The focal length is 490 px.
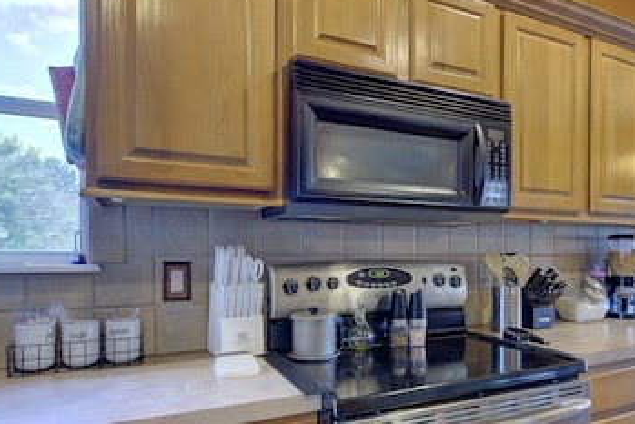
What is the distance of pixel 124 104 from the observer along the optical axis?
4.48ft

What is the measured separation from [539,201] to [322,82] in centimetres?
96

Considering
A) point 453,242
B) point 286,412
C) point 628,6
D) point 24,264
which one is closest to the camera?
point 286,412

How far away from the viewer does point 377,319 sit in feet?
5.55

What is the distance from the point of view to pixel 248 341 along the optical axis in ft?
5.02

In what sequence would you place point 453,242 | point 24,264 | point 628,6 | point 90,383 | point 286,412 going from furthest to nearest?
point 628,6, point 453,242, point 24,264, point 90,383, point 286,412

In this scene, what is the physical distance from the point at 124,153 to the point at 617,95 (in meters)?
1.92

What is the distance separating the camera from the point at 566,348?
1490 mm

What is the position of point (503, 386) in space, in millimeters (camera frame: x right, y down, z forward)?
(486, 458, 1180)

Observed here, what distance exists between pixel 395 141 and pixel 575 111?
3.03ft

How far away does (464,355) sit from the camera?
143 cm

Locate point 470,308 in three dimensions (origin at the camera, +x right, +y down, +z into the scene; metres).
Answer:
(0.66, 0.41, 1.98)

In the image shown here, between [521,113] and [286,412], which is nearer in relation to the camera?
[286,412]

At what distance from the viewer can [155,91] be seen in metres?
1.39

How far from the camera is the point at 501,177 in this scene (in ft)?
5.27

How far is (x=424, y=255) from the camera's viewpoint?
1.94 m

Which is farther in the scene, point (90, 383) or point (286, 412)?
point (90, 383)

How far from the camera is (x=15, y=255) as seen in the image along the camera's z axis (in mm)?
1636

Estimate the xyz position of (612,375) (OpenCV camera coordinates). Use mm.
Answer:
(981, 544, 1436)

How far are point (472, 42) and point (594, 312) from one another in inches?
51.0

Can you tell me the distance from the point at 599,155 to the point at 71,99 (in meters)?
1.87

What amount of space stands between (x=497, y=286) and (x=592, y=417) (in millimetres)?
602

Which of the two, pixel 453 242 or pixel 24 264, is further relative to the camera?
pixel 453 242
